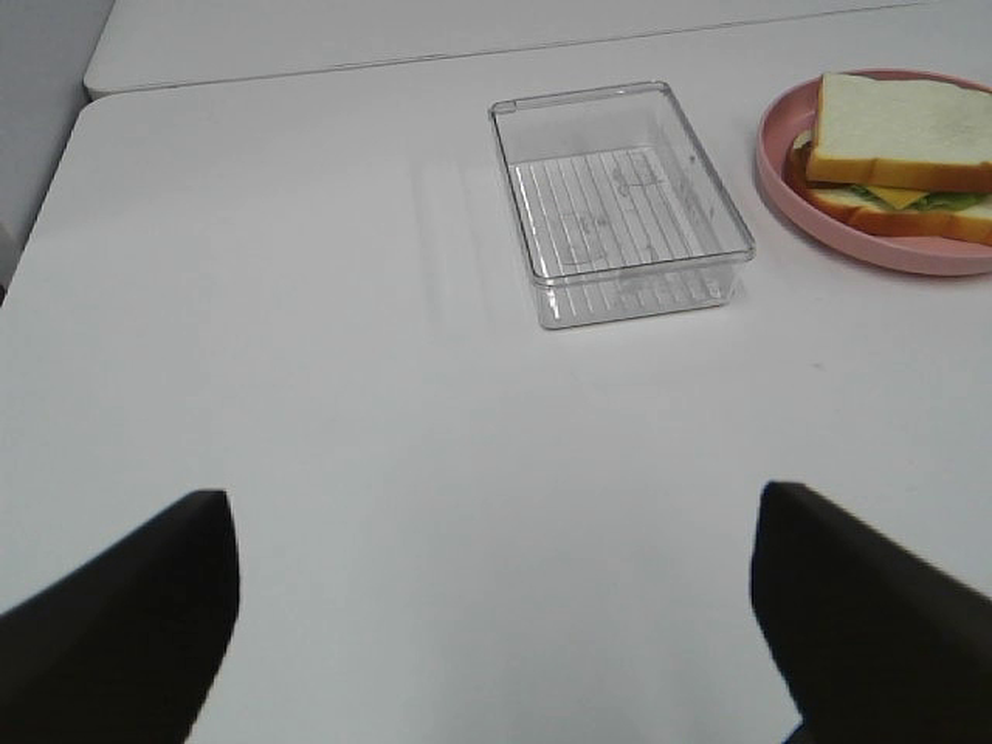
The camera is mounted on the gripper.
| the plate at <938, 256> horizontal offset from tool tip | right 27.6 cm |
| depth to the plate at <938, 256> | 46.9 cm |
